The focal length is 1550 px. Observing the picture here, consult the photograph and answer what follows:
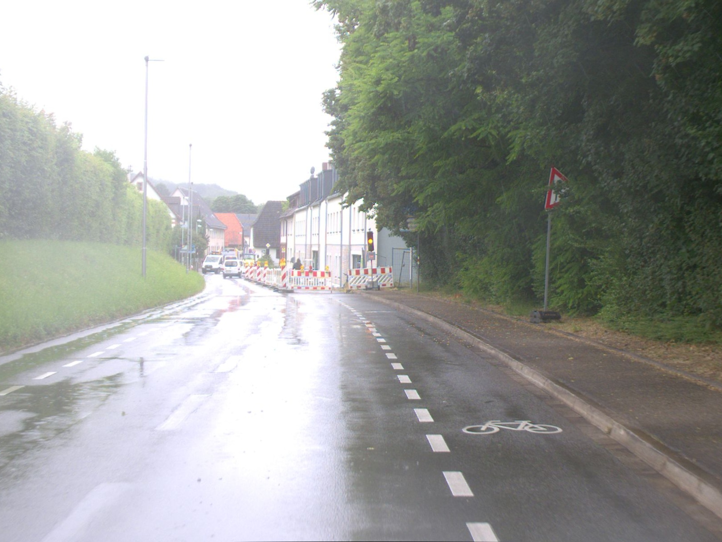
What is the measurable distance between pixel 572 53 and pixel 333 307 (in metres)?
55.4

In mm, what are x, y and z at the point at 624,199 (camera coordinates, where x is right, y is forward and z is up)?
(4313, 25271, 1160)

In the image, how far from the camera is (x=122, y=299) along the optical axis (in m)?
36.1

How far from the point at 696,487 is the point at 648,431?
2.31 m

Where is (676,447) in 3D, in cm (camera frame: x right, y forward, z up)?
(224, 1098, -124)

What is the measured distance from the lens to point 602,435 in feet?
41.0

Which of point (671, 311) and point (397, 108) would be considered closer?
point (671, 311)

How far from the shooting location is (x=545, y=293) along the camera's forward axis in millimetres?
35740

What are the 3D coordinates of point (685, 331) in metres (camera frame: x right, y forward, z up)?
(4.28, 20.40, -0.79)

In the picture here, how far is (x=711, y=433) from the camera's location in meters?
11.6

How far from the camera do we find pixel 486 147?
34047mm

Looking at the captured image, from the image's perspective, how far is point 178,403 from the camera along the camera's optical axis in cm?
1463

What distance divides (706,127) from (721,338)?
4113 millimetres

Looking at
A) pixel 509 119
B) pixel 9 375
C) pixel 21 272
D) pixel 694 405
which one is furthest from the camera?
pixel 21 272

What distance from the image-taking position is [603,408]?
44.3 feet

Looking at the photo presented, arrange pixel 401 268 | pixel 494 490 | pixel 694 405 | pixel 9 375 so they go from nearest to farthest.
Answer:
pixel 494 490 → pixel 694 405 → pixel 9 375 → pixel 401 268

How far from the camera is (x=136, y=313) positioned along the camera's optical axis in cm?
3652

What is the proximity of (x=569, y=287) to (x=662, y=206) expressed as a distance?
36.3ft

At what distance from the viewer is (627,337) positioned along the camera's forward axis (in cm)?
2285

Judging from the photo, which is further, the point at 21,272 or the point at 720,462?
the point at 21,272

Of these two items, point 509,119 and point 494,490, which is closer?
point 494,490

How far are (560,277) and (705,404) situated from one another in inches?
727

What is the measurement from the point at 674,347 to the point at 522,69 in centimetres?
416
